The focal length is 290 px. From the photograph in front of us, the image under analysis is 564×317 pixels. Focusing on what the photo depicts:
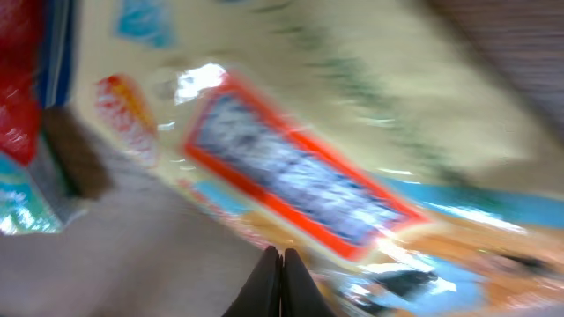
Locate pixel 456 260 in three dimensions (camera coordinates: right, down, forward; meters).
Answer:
(0.089, 0.051, 0.142)

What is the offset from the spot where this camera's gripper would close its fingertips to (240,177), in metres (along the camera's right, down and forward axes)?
(-0.021, -0.024, 0.060)

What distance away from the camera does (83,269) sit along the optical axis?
270 mm

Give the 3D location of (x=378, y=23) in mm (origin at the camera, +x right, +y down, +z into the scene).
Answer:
(34, -47, 98)

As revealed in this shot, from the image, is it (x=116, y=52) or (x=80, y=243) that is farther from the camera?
(x=80, y=243)

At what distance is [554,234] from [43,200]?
0.263 metres

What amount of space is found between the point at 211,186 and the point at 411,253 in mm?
114

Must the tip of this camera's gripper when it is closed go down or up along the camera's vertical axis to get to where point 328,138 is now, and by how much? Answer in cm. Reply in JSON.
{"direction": "up", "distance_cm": 4.3}

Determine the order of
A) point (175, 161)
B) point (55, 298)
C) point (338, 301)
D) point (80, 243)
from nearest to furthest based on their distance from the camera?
point (175, 161) < point (338, 301) < point (80, 243) < point (55, 298)

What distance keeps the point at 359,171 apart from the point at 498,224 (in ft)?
0.209

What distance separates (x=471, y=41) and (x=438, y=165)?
50 millimetres

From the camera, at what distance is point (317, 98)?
120mm

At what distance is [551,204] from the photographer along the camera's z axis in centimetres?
11.4

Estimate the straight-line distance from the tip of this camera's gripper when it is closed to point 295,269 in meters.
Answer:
0.021

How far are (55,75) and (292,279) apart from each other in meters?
0.152

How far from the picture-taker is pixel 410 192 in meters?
0.130

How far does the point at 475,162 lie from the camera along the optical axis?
11.4cm

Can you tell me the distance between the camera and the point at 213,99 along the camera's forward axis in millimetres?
134

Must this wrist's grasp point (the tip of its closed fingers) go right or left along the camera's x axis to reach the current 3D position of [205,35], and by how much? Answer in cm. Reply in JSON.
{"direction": "left", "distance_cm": 3.0}

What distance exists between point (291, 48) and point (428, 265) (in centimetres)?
12.9

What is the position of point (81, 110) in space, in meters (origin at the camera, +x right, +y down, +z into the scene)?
(-0.112, -0.027, 0.160)

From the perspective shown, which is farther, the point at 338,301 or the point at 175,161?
the point at 338,301

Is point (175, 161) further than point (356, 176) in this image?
Yes

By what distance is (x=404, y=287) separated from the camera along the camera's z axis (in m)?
0.162

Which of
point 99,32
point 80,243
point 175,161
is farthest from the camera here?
point 80,243

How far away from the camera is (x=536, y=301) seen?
0.466 ft

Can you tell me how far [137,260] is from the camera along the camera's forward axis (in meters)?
0.231
